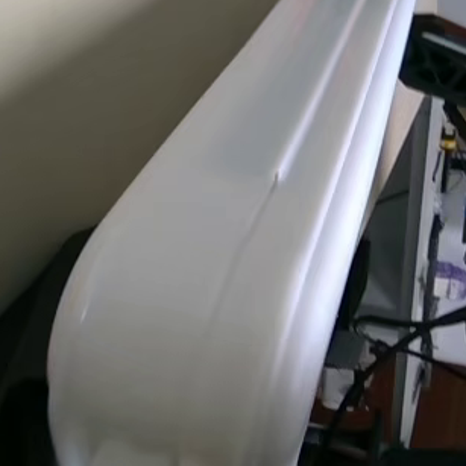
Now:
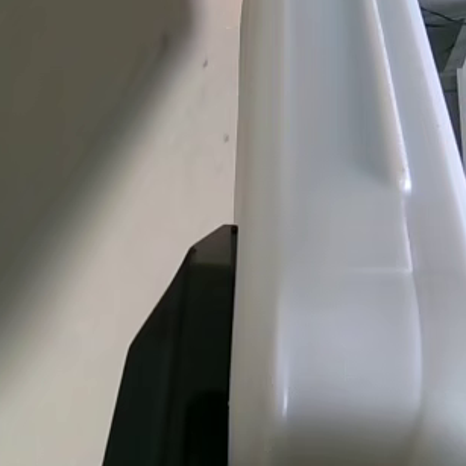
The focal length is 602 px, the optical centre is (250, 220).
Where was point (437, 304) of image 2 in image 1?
moved
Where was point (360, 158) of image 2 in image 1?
moved
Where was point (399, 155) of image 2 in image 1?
moved
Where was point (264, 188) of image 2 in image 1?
moved
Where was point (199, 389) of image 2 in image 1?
on the gripper
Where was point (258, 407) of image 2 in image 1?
moved
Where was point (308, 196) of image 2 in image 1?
moved
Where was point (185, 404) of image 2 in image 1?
on the gripper
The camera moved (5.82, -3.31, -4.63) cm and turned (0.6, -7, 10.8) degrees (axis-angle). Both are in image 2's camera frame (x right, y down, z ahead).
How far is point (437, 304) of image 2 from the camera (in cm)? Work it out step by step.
Match in image 1: it moved, so can't triangulate
Depth ~ 7.6 cm
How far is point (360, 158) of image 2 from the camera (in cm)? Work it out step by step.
Match in image 1: it moved, so can't triangulate
Depth ~ 8.8 cm
